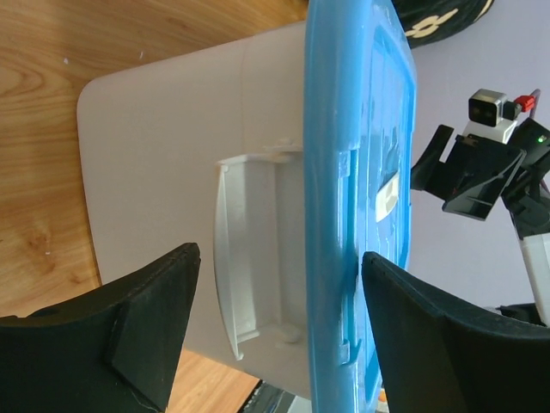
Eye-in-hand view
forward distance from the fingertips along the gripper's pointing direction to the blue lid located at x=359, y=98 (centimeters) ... 3.3
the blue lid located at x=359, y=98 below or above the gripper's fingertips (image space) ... above
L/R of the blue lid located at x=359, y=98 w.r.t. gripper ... right
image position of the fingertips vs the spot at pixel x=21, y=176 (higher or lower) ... lower
